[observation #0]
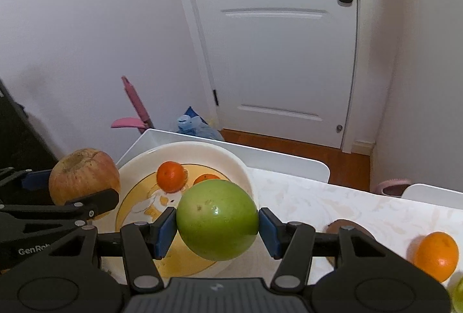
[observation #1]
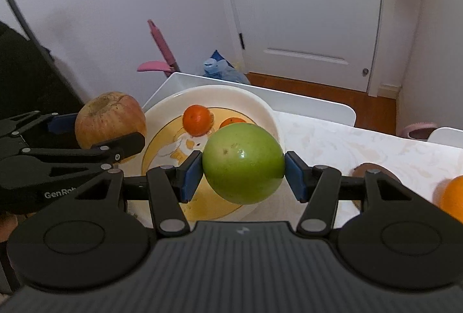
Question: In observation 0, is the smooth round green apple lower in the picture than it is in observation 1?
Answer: Yes

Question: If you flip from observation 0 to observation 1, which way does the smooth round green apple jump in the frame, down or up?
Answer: Up

